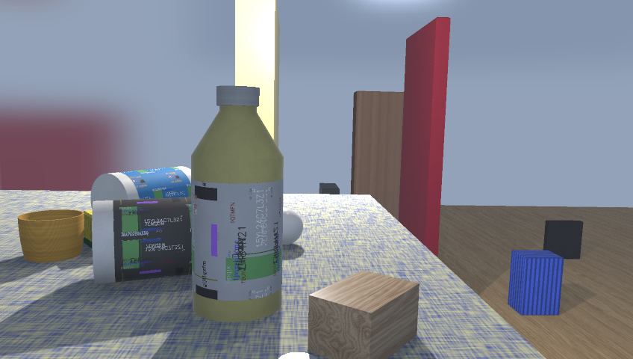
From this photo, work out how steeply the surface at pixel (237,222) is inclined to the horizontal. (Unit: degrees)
90
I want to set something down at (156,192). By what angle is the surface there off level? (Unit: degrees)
73
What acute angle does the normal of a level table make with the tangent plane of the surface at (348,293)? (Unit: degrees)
90
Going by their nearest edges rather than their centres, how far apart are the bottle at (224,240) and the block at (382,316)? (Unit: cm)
5.2
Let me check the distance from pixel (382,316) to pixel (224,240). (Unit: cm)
11.5
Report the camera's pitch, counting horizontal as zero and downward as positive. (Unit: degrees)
7
